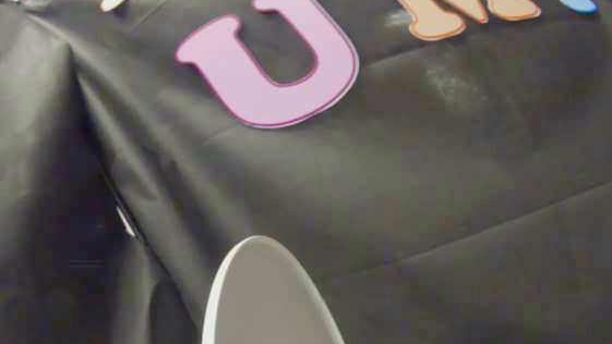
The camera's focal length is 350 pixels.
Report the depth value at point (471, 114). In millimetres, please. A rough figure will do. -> 528 mm
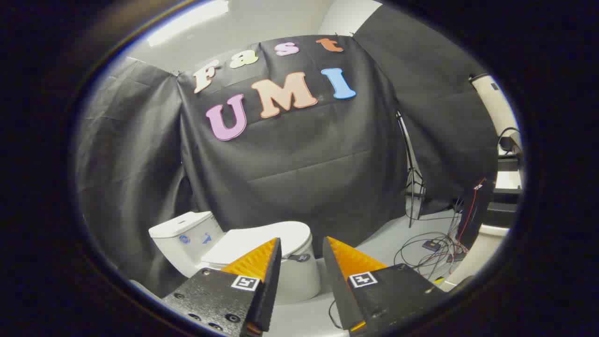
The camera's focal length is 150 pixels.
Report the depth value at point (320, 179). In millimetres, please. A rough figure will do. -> 814 mm
